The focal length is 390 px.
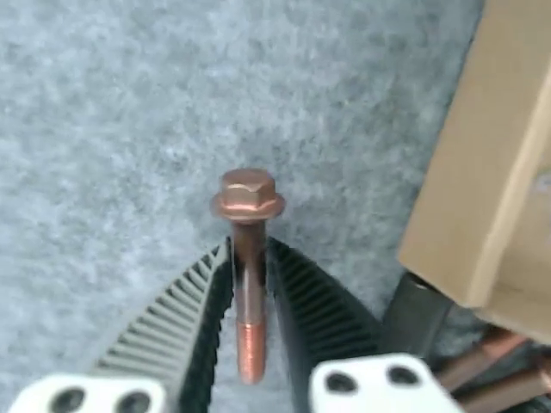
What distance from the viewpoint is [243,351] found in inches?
5.18

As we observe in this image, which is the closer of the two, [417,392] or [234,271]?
[417,392]

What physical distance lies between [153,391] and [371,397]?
38 millimetres

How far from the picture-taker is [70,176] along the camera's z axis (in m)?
0.123

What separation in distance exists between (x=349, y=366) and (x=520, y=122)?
72mm

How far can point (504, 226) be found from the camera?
0.094 metres

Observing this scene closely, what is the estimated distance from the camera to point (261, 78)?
0.121 meters

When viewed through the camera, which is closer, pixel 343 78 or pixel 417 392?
pixel 417 392

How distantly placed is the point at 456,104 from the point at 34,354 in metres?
0.166

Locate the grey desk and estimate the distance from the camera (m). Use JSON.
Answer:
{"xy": [129, 103], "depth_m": 0.120}

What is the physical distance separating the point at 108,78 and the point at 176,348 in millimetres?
83

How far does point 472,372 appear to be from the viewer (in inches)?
5.62

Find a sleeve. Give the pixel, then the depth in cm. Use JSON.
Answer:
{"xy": [417, 314], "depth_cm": 13.2}

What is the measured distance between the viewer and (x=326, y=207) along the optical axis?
0.131 metres

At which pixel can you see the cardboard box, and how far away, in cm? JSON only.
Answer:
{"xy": [483, 190], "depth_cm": 10.2}

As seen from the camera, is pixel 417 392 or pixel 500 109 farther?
pixel 500 109

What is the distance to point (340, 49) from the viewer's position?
121mm

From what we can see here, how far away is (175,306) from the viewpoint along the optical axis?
9.4 centimetres

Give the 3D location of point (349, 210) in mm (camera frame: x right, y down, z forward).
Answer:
(25, 1, 131)

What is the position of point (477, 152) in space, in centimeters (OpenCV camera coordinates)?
(5.7, -1.6, 10.9)

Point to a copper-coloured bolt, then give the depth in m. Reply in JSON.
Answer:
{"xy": [248, 194], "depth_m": 0.102}
